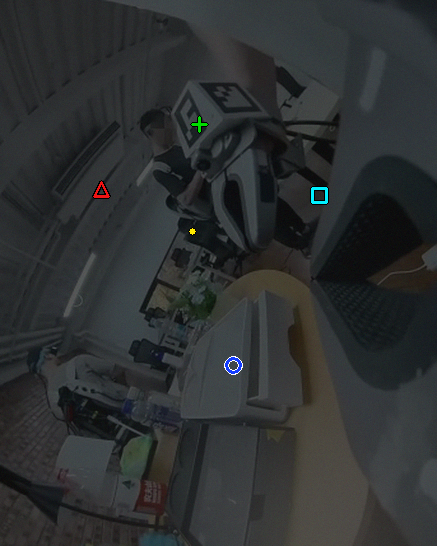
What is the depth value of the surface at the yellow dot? The depth is 2379mm.
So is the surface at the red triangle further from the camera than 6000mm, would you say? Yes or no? No.
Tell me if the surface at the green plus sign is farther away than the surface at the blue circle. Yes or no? No.
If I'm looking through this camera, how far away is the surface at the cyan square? About 1763mm.
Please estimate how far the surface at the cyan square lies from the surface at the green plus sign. About 1993mm, straight-line.
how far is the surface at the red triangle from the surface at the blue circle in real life Around 3348mm.
